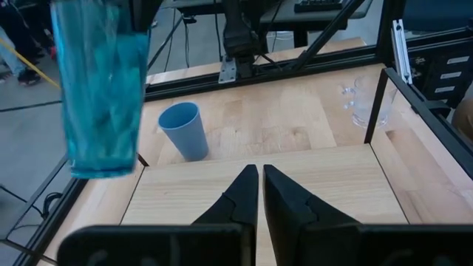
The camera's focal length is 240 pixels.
Question: Bucketing x into two bins where bin 0 is the left half, which does the tall teal translucent faceted tumbler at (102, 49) fall in, column 0 or column 1?
Answer: column 0

Question: Someone told to hand over the right one of the blue cup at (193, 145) and the tall teal translucent faceted tumbler, as seen in this photo, gives the blue cup. Was that wrong?
Answer: no

Question: If the robot must leave behind whichever item appears nearer the bottom of the photo, which of the blue cup or the tall teal translucent faceted tumbler does it take?
Answer: the tall teal translucent faceted tumbler

Question: If a radar at the camera scanned the scene, which of the tall teal translucent faceted tumbler or the blue cup would give the longer echo delay?
Answer: the blue cup

